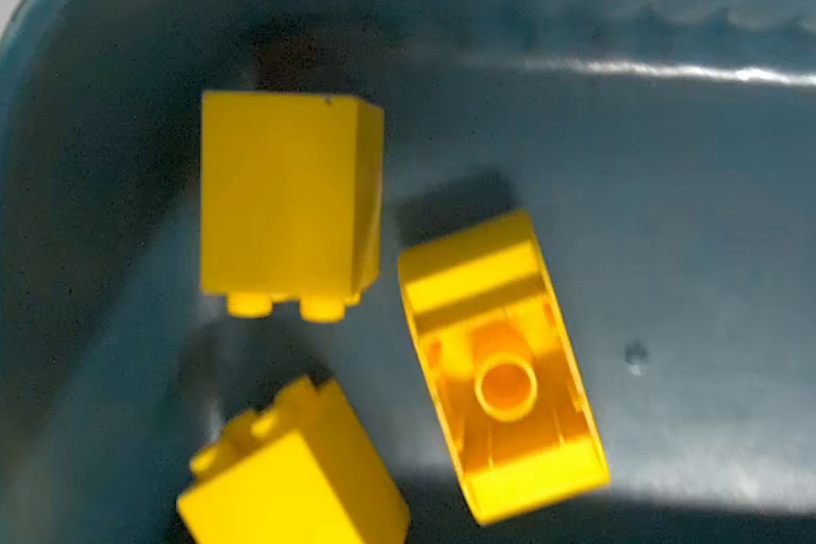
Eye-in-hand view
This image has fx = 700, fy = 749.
- In image coordinates where x increases rightward, what sign, positive or negative, does the horizontal displacement from the yellow lego at x=479, y=303 to the yellow brick at x=292, y=507 have?
= negative
- In a NumPy image array indexed as img[row, col] with row 0 at the top, is the row index of the yellow lego at x=479, y=303 larger than that of the yellow brick at x=292, y=507?
= no
- If the yellow brick at x=292, y=507 tows the yellow lego at x=479, y=303 behind it, which way is the pair heading in the image, right or left?
= left
